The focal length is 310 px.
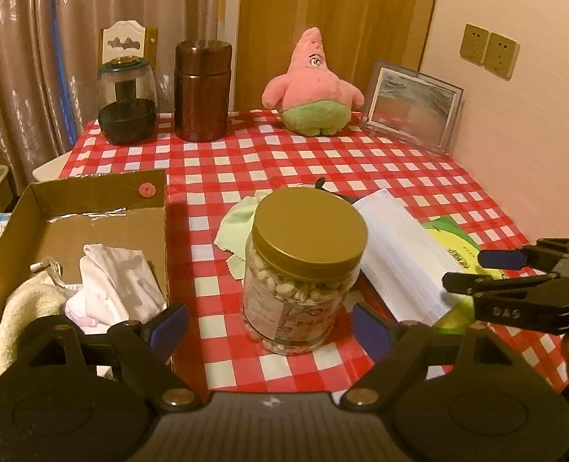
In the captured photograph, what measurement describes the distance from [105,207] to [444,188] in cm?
62.1

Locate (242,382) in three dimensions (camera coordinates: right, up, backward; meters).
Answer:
(-0.040, -0.145, -0.274)

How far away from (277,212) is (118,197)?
27.9cm

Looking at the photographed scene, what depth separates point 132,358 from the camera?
69mm

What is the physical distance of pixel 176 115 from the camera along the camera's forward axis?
22.71 inches

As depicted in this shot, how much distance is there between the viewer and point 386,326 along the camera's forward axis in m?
0.105

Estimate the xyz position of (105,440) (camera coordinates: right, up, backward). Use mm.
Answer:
(-31, -37, -39)

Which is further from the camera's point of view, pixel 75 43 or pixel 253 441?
pixel 75 43

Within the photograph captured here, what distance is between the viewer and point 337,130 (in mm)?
667

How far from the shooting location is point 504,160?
539mm

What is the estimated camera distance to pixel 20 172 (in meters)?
1.378

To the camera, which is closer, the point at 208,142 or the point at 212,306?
the point at 212,306

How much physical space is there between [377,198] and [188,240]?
0.249m

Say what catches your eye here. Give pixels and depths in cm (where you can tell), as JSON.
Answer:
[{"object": "pink starfish plush", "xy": [315, 92], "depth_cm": 58.8}, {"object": "green cloth", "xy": [237, 227], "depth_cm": 42.6}, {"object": "mask", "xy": [401, 255], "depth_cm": 32.5}, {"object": "cardboard box", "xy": [68, 191], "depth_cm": 36.9}, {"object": "gold-lidded jar", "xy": [307, 259], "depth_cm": 22.1}, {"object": "dark glass jar", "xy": [126, 99]}]

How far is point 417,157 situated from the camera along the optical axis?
664 mm

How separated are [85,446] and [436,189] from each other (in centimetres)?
64.5

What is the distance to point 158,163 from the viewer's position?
1.719ft

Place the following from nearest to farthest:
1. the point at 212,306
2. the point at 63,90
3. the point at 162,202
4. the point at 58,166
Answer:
the point at 212,306
the point at 162,202
the point at 58,166
the point at 63,90
